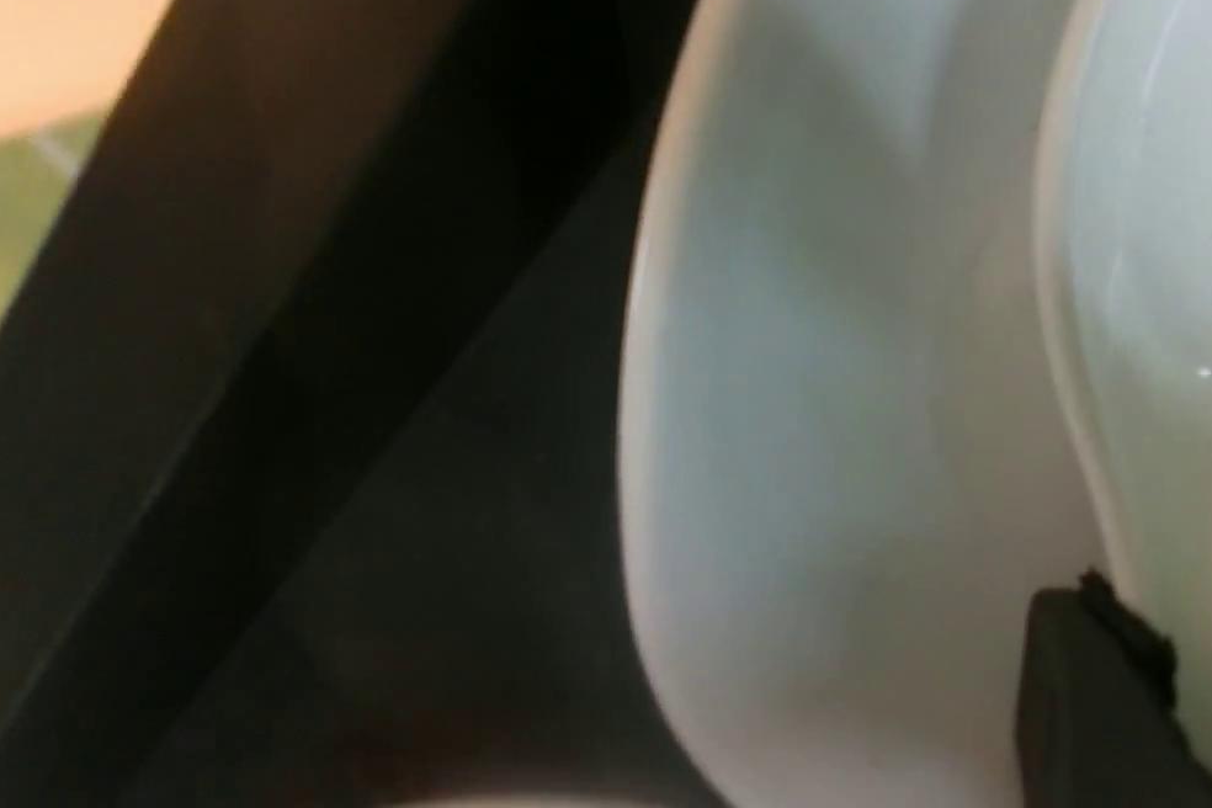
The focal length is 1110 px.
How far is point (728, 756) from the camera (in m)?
0.135
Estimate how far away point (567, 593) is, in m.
0.155
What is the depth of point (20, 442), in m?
0.130
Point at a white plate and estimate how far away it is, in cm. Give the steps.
Location: (854, 501)
Endpoints: (625, 364), (1045, 364)
Size in the image = 1045 - 625 = 420 px
Physical size ≈ 4.7 cm
Distance from the camera = focal length * physical size / size in the image = 1110 * 4.7 / 420 = 12.4 cm
